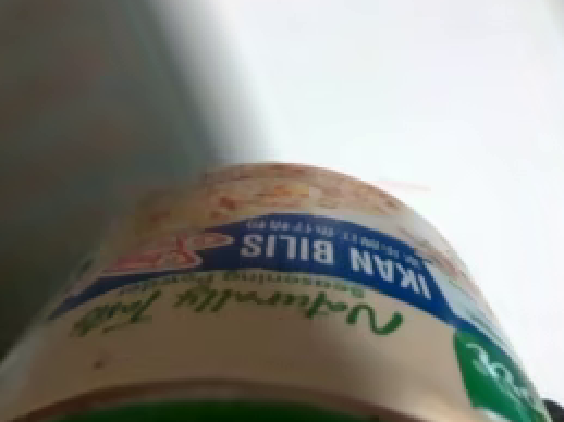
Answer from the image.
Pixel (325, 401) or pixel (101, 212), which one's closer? pixel (325, 401)
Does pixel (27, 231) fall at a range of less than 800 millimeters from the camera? yes
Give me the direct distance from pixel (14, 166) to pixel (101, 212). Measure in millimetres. 52 millimeters
